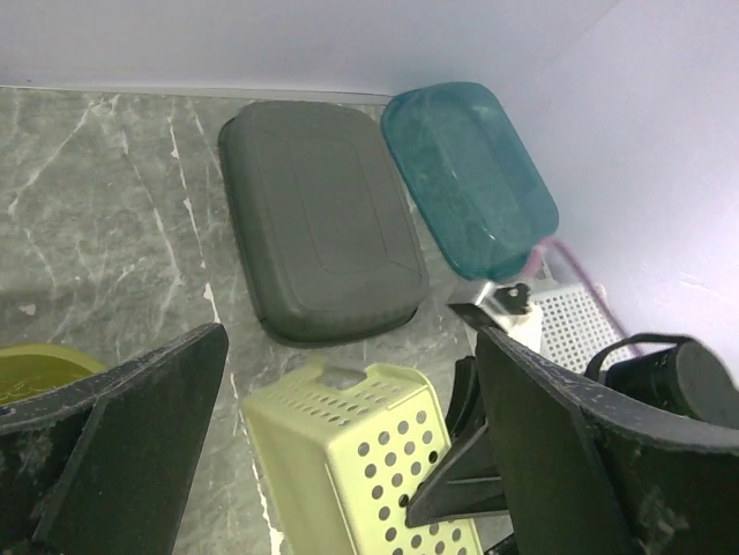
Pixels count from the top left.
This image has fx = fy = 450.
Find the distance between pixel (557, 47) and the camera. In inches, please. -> 31.5
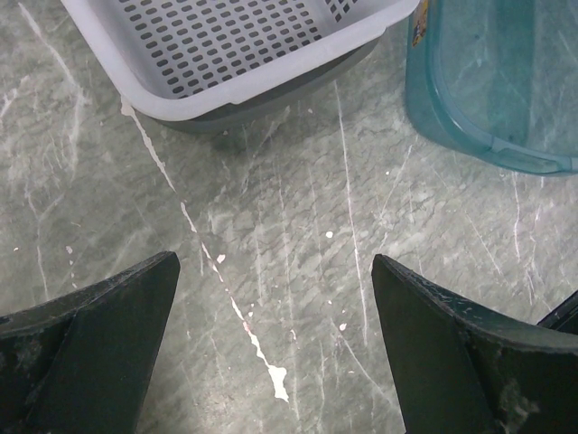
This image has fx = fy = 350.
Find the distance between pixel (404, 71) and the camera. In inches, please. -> 16.1
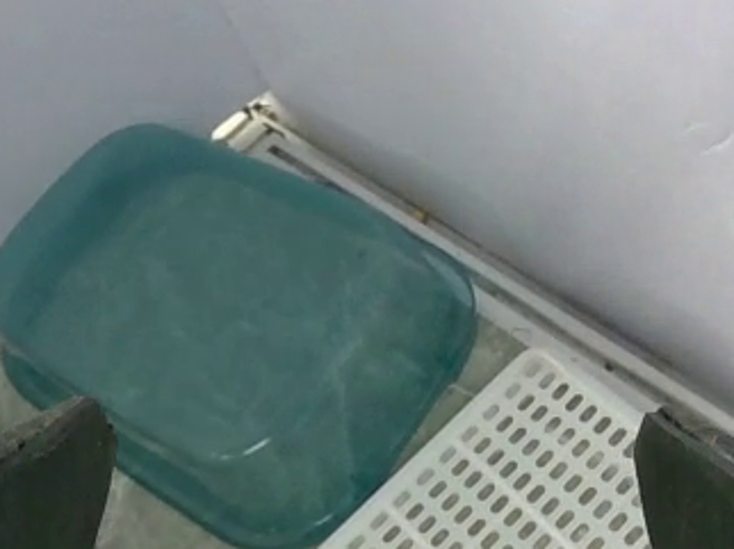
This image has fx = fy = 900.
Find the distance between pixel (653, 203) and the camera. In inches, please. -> 18.4
